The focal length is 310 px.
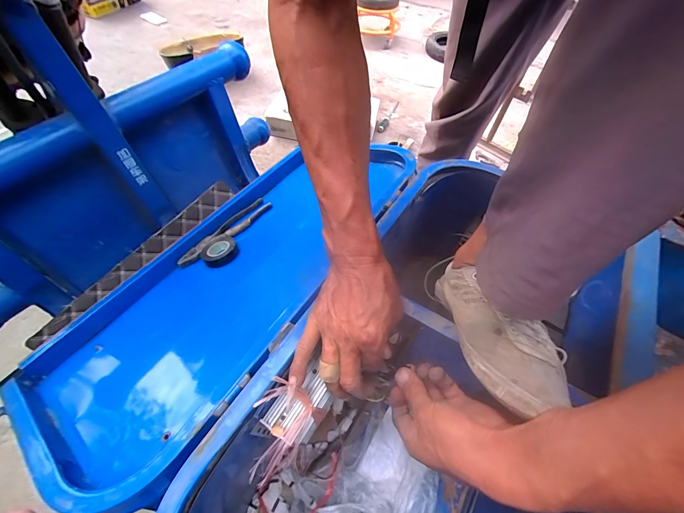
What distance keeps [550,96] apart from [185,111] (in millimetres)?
600

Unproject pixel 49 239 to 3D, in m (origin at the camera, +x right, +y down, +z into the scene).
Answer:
(-0.470, -0.027, 0.501)

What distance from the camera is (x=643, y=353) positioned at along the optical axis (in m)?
0.352

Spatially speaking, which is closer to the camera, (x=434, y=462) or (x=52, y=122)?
(x=434, y=462)

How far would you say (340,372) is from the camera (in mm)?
325

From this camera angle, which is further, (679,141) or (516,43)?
(516,43)

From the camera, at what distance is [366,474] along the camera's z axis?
1.607 feet

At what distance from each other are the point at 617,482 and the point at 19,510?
934 mm

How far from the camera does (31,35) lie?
0.406m

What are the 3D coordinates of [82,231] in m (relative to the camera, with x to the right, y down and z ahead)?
(-0.443, -0.042, 0.533)

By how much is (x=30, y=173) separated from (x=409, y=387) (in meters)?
0.600

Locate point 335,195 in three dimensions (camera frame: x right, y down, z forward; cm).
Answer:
(-0.7, -6.1, 31.2)

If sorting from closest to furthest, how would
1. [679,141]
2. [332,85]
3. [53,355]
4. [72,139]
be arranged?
[679,141]
[332,85]
[53,355]
[72,139]

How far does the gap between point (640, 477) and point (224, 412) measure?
307mm

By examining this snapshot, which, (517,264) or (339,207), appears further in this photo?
(339,207)

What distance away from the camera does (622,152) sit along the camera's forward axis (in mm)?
174

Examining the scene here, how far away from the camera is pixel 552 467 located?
218 millimetres

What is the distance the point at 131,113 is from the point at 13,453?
0.737 metres

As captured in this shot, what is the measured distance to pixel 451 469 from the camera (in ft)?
0.886

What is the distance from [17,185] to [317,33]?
0.487 meters

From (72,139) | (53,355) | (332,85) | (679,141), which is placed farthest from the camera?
(72,139)

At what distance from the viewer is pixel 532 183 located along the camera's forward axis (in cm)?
25.4

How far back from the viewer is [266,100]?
1485 millimetres
